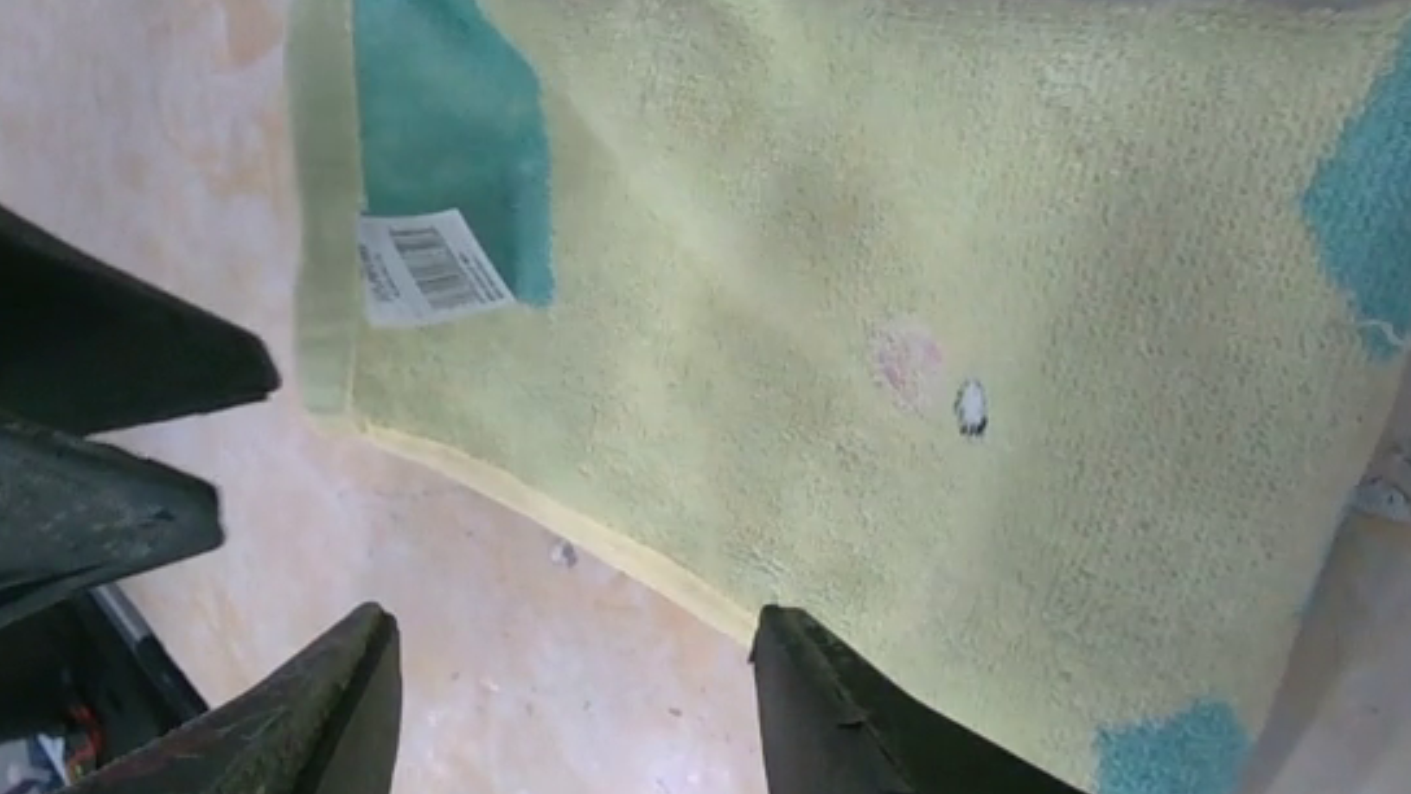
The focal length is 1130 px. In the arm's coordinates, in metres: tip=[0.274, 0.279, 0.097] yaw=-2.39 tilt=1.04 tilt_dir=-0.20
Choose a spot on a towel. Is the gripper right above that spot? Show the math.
Towel: pixel (885, 289)
Going straight down, the gripper lands at: (866, 561)
Offset right in the image: about 0.005 m
Offset up in the image: about 0.048 m
Image right, in the arm's axes = (cos(yaw), sin(yaw)) = (cos(-2.39), sin(-2.39)) = (-0.731, -0.683)
Image up, in the arm's axes = (-sin(yaw), cos(yaw)) = (0.683, -0.731)
Move = offset right * image right + offset up * image up = 0.005 * (-0.731, -0.683) + 0.048 * (0.683, -0.731) = (0.029, -0.039) m
Target = tip + move = (0.274, 0.279) + (0.029, -0.039) = (0.303, 0.240) m
Length of the move = sqrt(0.029^2 + (-0.039)^2) = 0.049 m
Lined up (within 0.02 m)? 0.049 >= 0.02, so no
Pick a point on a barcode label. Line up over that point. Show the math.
Barcode label: pixel (434, 284)
Going straight down, the gripper lands at: (866, 561)
Offset right in the image: about -0.114 m
Offset up in the image: about 0.053 m
Image right, in the arm's axes = (cos(yaw), sin(yaw)) = (cos(-2.39), sin(-2.39)) = (-0.731, -0.683)
Image up, in the arm's axes = (-sin(yaw), cos(yaw)) = (0.683, -0.731)
Move = offset right * image right + offset up * image up = -0.114 * (-0.731, -0.683) + 0.053 * (0.683, -0.731) = (0.120, 0.039) m
Target = tip + move = (0.274, 0.279) + (0.120, 0.039) = (0.394, 0.318) m
Length of the move = sqrt(0.120^2 + 0.039^2) = 0.126 m
Lined up already (within 0.02 m)? 0.126 >= 0.02, so no
